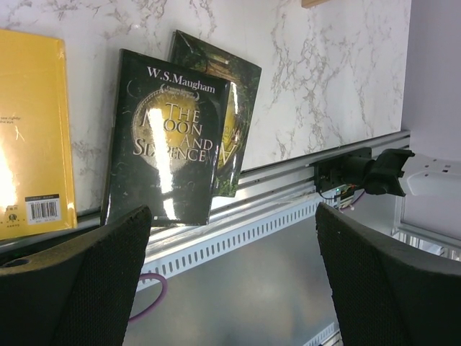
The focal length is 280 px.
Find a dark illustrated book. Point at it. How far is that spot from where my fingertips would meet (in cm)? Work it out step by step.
Where the fingertips would meet: pixel (231, 209), depth ~ 14.9 cm
Dark illustrated book: pixel (170, 112), depth ~ 36.3 cm
Ahead = object depth - fingertip depth = 36.3 - 14.9 = 21.4 cm
Right of the fingertips ~ -8.1 cm
Down from the fingertips ~ -9.8 cm
Total distance = sqrt(ahead**2 + right**2 + down**2) = sqrt(21.4**2 + (-8.1)**2 + (-9.8)**2) = 24.9 cm
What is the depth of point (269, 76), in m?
0.483
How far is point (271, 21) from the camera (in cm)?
46.4
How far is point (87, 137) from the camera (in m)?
0.344
